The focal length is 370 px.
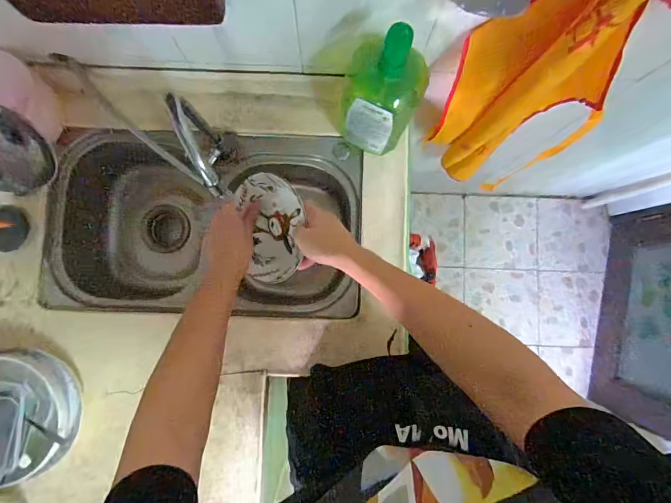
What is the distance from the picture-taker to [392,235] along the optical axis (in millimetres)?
687

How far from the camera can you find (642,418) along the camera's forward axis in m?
1.290

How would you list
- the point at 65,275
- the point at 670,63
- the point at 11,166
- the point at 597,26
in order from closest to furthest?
the point at 11,166 < the point at 597,26 < the point at 65,275 < the point at 670,63

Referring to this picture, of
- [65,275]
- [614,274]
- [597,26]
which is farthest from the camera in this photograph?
[614,274]

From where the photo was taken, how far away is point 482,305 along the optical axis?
1478 millimetres

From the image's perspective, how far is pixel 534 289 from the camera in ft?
4.888

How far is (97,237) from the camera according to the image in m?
0.787

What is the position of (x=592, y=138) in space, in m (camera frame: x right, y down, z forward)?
(0.946, -0.415, 1.368)

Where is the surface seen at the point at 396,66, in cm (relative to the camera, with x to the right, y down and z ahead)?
(8.1, -24.5, 49.1)

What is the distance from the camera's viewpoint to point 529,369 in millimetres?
340

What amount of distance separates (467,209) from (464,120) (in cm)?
89.2

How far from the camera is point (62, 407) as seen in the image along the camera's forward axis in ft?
2.081

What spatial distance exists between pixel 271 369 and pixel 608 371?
4.484ft

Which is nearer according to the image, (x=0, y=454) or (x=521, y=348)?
(x=521, y=348)

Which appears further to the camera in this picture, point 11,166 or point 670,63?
point 670,63

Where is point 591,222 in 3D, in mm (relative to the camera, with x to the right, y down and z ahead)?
(1037, -119, 1507)

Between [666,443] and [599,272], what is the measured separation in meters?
0.611

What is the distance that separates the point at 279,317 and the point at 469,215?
42.15 inches

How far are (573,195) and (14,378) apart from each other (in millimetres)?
1796

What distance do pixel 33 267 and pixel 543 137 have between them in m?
1.330

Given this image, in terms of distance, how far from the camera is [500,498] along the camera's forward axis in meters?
0.265

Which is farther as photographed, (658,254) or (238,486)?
(658,254)

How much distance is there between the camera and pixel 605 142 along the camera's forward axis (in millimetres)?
1344
